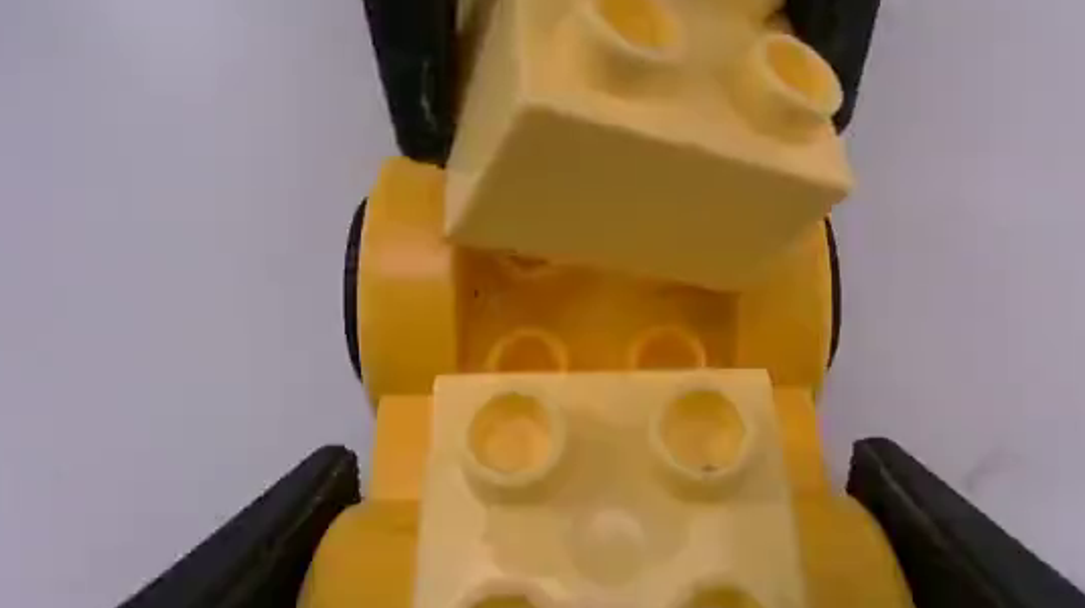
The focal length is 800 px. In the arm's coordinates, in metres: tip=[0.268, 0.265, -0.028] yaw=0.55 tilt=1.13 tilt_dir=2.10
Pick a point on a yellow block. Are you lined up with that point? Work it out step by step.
Yellow block: pixel (645, 195)
Going straight down, the gripper lands at: (612, 489)
Offset right in the image ≈ 0.001 m
Offset up in the image ≈ 0.012 m
Image right, in the arm's axes = (cos(yaw), sin(yaw)) = (cos(0.55), sin(0.55)) = (0.853, 0.523)
Image up, in the arm's axes = (-sin(yaw), cos(yaw)) = (-0.523, 0.853)
Move = offset right × image right + offset up × image up = 0.001 × (0.853, 0.523) + 0.012 × (-0.523, 0.853) = (-0.005, 0.011) m
Target = tip + move = (0.268, 0.265) + (-0.005, 0.011) = (0.263, 0.276) m
Length of the move = √((-0.005)² + 0.011²) = 0.012 m
Lined up (within 0.02 m)? 0.012 < 0.02, so yes
